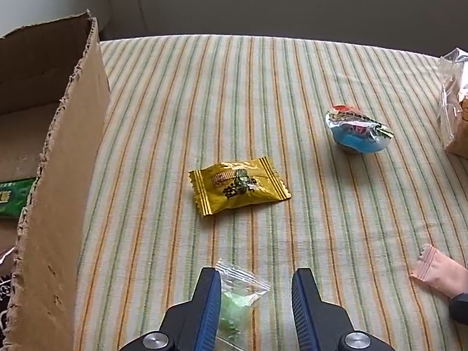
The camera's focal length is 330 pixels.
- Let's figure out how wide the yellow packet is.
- 2.2 cm
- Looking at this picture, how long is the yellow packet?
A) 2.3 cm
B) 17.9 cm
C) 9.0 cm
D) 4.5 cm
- D
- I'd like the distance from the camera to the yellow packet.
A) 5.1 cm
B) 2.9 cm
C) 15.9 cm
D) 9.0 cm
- C
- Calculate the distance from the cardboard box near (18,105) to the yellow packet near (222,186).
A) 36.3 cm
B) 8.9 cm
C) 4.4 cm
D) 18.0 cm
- D
